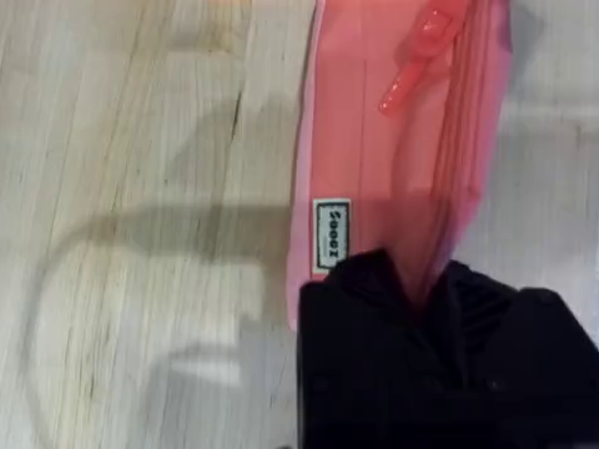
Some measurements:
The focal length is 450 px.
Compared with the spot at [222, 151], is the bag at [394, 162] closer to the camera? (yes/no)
Yes
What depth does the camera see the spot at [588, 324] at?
That's 27.5 cm.
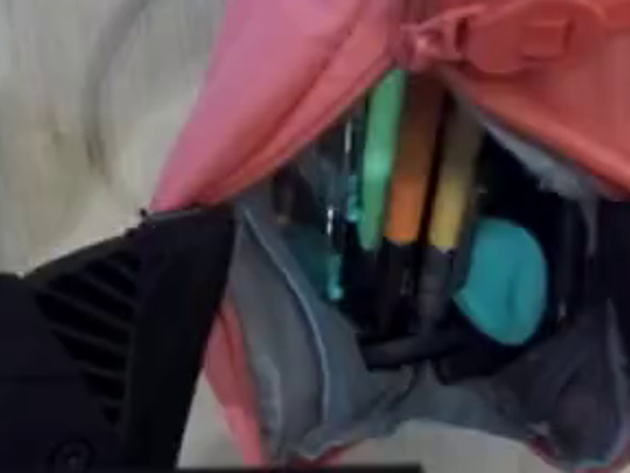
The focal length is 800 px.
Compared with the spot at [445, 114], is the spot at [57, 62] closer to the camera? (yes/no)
No
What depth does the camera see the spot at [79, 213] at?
That's 29.2 cm.
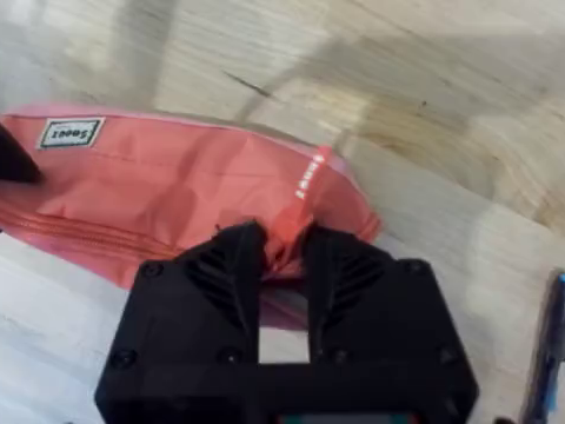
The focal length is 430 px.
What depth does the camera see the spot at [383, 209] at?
That's 26.2 cm.
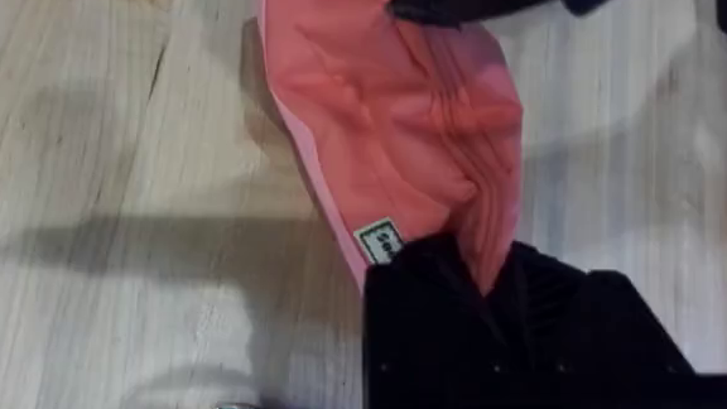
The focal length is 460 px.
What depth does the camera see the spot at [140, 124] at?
That's 22.9 cm.
